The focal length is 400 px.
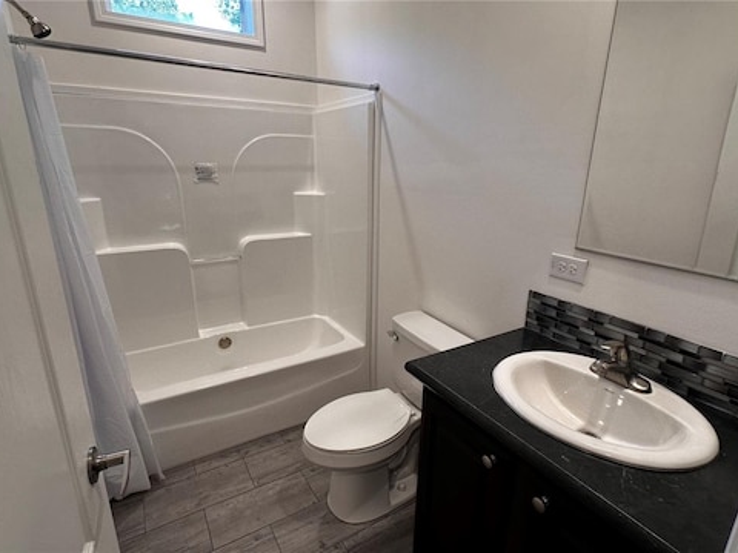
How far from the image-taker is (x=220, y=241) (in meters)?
2.67

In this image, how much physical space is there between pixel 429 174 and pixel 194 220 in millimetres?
1583

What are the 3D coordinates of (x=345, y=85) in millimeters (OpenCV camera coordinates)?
(-124, -1008, 2089)

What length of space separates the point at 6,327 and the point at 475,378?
1.00 metres

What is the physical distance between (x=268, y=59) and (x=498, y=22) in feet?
5.61

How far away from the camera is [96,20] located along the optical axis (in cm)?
216

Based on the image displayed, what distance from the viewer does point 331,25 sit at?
250 centimetres

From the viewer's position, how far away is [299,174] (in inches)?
112

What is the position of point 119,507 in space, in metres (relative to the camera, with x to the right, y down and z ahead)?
(-1.11, 1.03, 1.78)

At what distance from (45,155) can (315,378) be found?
1.62 meters

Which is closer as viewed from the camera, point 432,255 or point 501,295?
point 501,295

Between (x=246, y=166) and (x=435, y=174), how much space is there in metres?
1.44

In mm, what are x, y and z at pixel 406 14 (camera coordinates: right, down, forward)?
(176, -1216, 1838)

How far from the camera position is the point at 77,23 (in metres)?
2.13

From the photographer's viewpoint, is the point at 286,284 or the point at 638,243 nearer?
the point at 638,243

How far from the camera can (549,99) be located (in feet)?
4.24

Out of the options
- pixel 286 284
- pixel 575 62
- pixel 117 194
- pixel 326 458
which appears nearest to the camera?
pixel 575 62

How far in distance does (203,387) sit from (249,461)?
463 mm

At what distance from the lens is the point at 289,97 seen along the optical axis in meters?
2.70

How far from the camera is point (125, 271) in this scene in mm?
2352

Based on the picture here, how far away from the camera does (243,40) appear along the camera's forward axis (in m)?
2.52

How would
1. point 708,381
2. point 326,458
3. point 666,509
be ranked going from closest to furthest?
1. point 666,509
2. point 708,381
3. point 326,458
